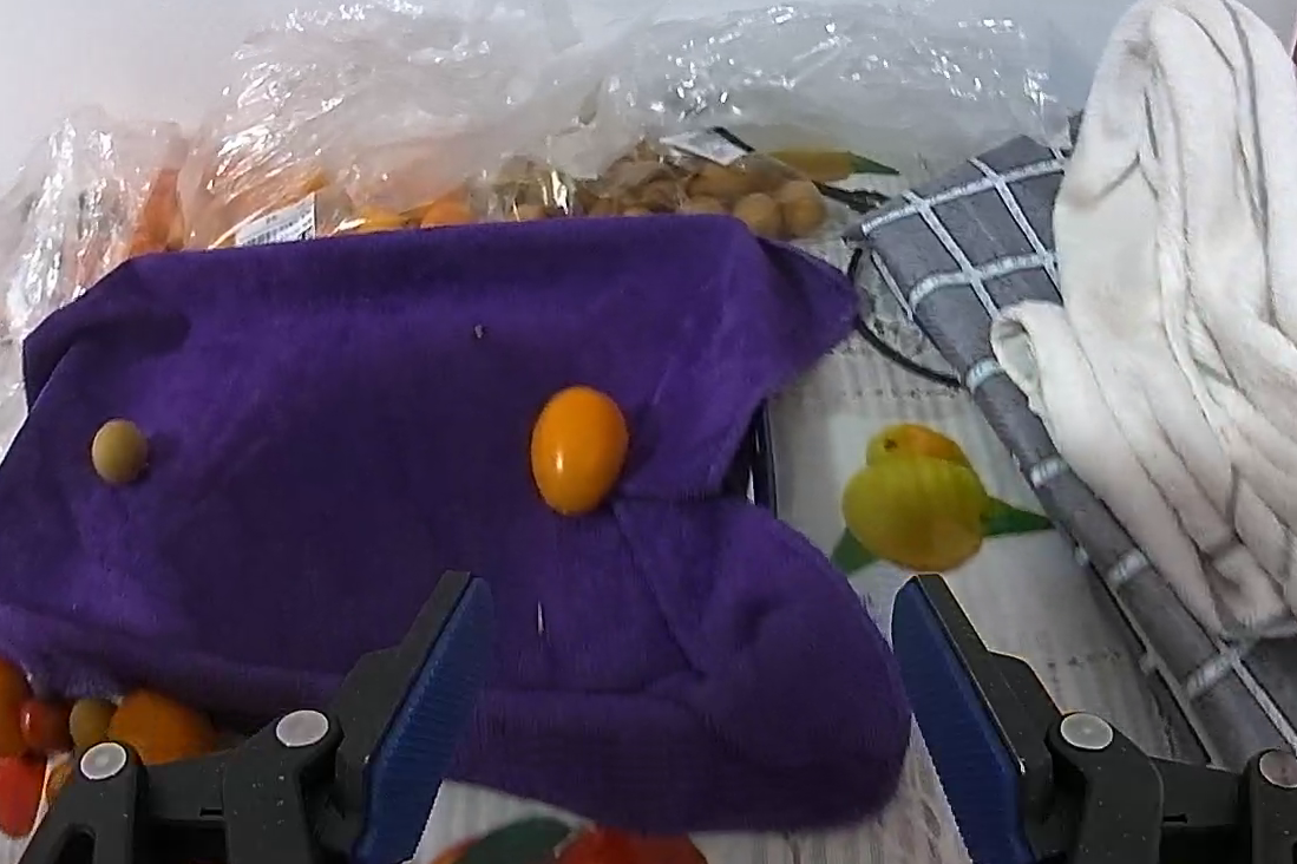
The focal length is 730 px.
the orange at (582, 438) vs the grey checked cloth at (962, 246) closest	the orange
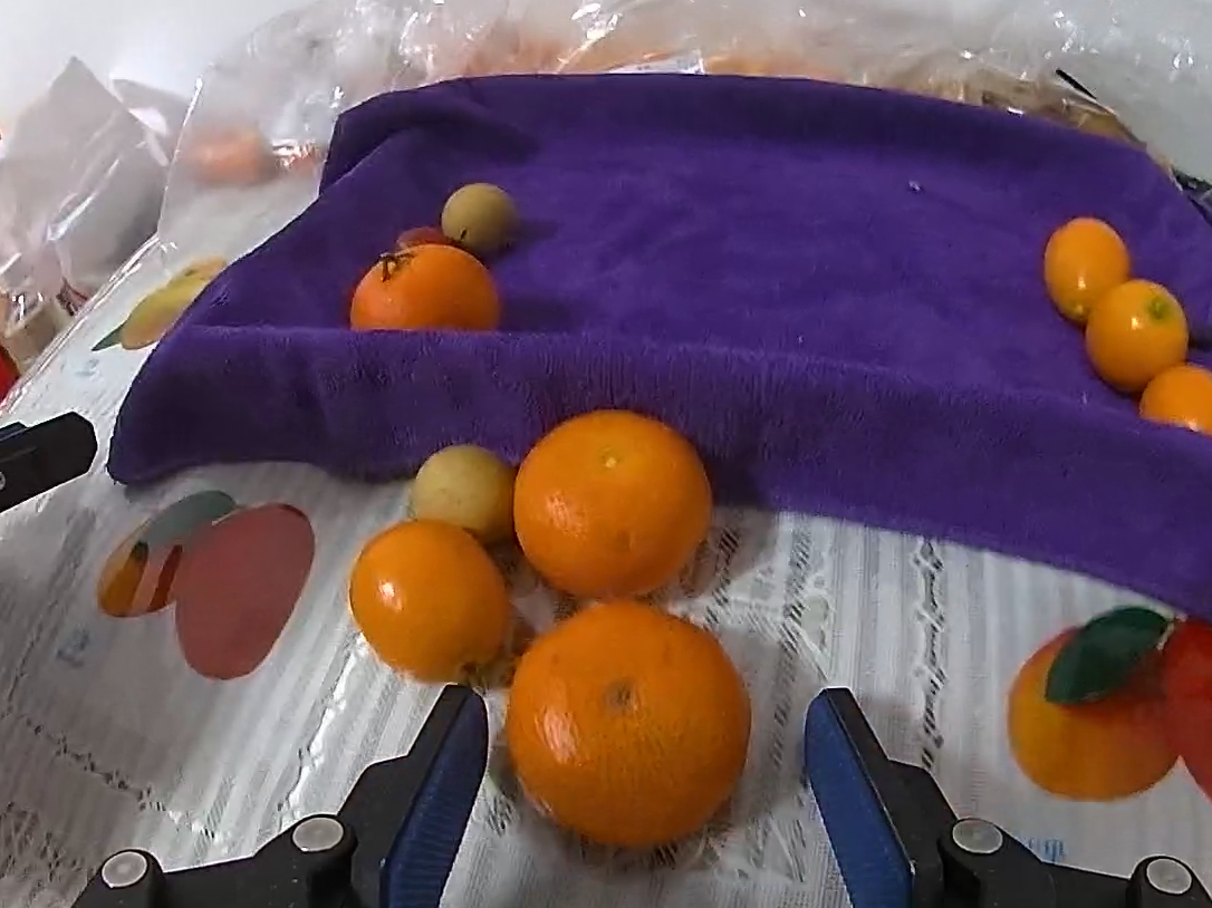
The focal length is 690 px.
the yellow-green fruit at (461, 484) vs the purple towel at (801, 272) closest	the yellow-green fruit
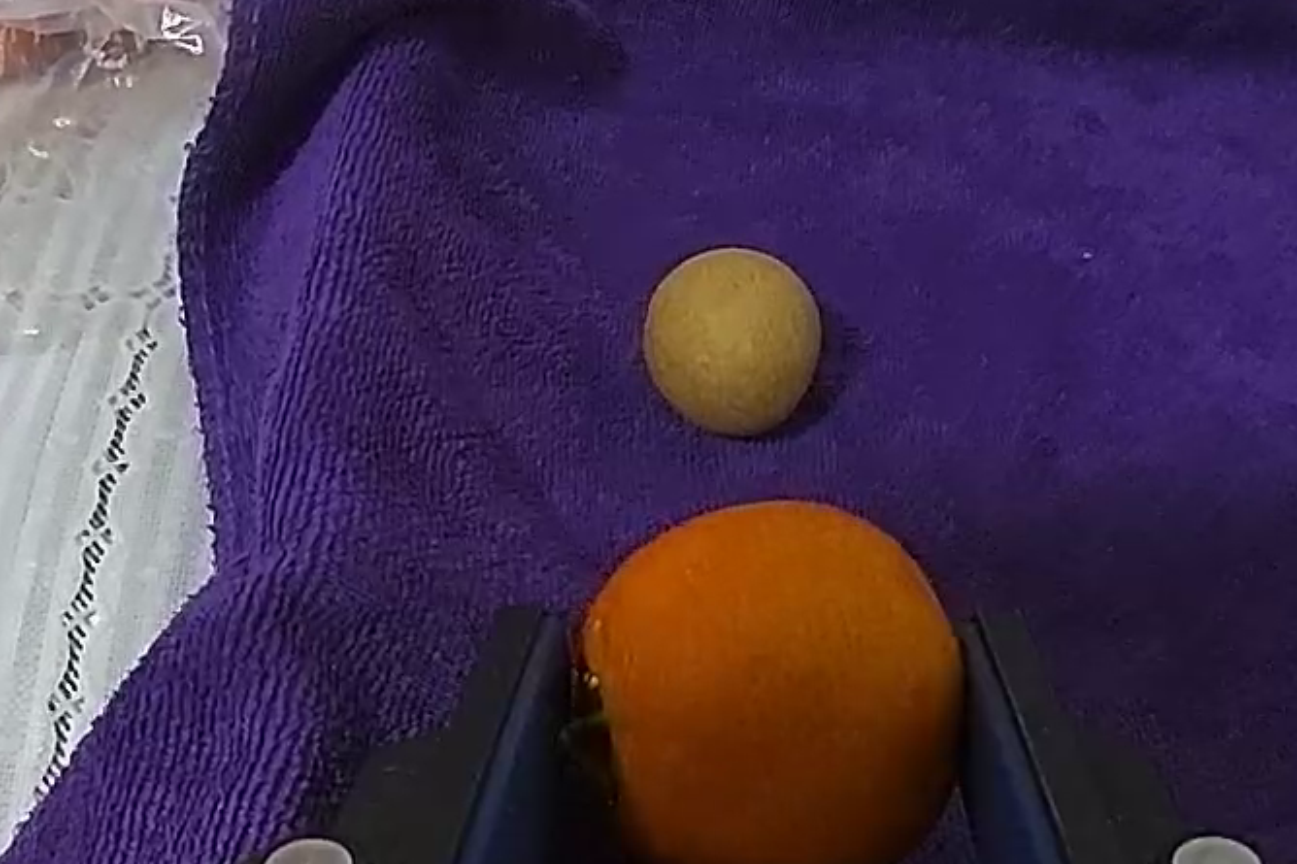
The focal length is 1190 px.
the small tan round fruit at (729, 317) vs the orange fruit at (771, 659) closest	the orange fruit
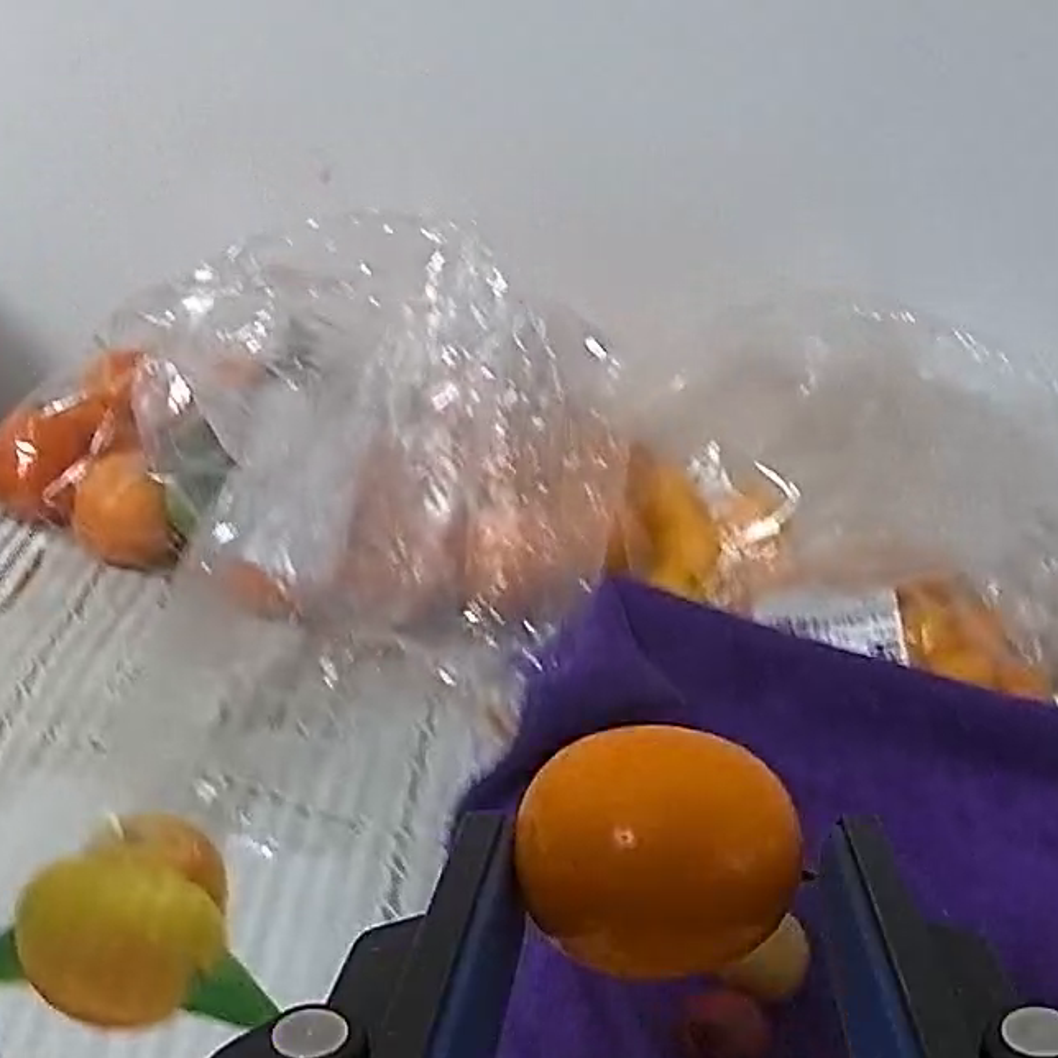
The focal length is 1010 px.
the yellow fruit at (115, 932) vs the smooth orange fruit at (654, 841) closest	the smooth orange fruit
